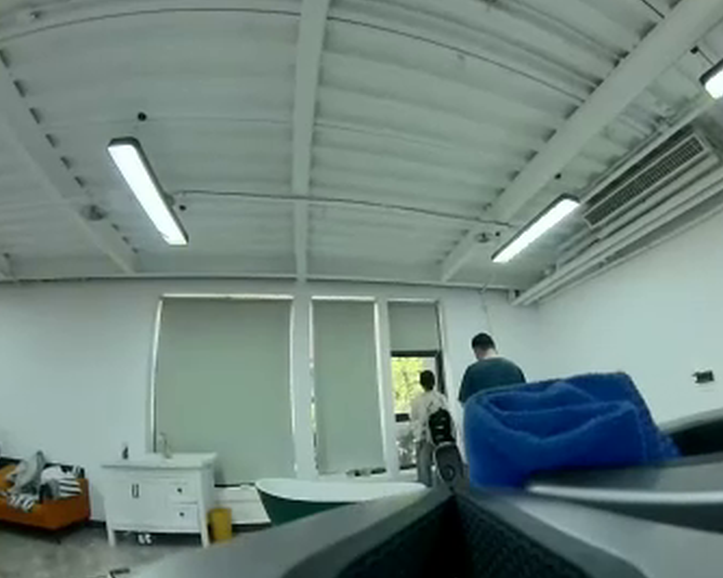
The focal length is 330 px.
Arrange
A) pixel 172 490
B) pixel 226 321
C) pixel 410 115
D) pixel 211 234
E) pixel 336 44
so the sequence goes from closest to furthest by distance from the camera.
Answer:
pixel 336 44 < pixel 410 115 < pixel 172 490 < pixel 211 234 < pixel 226 321

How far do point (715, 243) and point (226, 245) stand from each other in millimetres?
4871

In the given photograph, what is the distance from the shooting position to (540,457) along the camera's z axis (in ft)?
0.269

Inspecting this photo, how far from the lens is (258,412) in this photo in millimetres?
3544

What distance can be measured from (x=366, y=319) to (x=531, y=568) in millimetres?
4145

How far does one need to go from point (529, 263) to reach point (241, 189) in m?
3.371

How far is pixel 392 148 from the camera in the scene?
7.742ft

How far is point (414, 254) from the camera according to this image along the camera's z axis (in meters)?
3.908

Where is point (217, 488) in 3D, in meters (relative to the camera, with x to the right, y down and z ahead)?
(-1.605, 2.004, 3.093)

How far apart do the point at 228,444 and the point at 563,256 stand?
176.06 inches

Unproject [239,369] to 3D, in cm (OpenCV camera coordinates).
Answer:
(-139.3, 86.6, 366.8)

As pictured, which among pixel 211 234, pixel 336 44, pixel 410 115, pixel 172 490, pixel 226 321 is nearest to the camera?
pixel 336 44

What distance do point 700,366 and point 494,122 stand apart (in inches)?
112.82

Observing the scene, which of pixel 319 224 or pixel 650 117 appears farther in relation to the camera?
pixel 319 224

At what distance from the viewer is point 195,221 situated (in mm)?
3090

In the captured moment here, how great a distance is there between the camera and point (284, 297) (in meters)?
4.039

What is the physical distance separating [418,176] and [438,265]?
1784mm

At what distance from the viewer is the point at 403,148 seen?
2361mm

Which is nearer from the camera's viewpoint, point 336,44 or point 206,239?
point 336,44

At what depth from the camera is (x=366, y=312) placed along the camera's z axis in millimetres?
4218

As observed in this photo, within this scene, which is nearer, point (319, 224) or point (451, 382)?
point (319, 224)

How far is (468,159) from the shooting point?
241.8 cm

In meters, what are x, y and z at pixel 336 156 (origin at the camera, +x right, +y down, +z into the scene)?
(-0.209, -0.986, 2.458)
